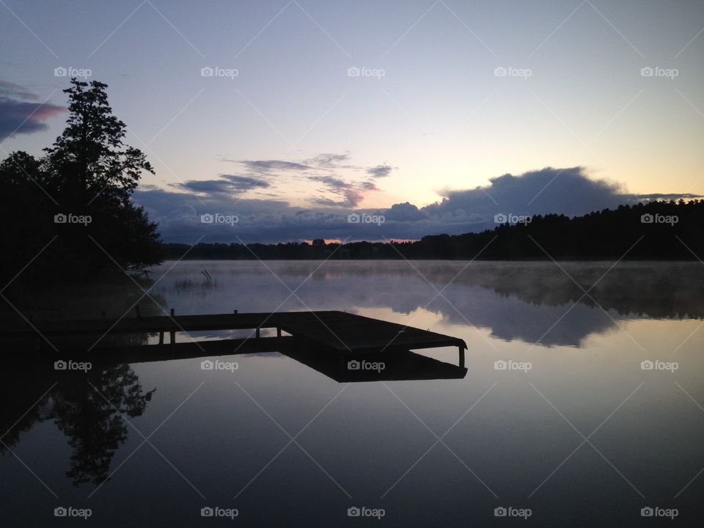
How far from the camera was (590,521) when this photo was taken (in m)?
5.73

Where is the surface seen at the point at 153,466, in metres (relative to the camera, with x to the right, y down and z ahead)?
(-2.75, 2.80, 7.23)

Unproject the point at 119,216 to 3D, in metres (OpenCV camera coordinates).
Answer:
(-15.54, -3.17, 34.97)

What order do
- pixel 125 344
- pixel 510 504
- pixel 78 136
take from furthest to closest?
pixel 78 136 → pixel 125 344 → pixel 510 504

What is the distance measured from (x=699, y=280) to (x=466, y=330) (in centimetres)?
4343

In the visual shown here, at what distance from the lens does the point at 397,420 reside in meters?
9.23

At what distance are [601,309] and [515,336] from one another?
1205cm

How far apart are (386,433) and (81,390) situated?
23.4 feet

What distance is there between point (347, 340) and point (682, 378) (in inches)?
323

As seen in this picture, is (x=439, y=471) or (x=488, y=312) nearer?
(x=439, y=471)

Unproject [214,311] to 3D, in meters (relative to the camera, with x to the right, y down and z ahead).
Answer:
(-7.13, 2.45, 27.08)

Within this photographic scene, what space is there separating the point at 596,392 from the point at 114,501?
30.8 feet

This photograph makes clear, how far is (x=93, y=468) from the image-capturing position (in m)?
7.15

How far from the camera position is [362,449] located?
25.8ft

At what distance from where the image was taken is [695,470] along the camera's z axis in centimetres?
704

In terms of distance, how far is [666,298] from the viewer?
34.2 metres

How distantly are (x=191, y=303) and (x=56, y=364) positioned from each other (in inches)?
661

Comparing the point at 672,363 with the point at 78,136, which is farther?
the point at 78,136

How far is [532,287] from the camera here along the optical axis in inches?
1743

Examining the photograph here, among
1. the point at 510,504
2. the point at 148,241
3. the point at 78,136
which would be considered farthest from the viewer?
the point at 148,241

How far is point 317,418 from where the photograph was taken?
9.44 metres

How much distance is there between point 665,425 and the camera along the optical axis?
901 cm

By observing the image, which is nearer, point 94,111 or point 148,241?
point 94,111
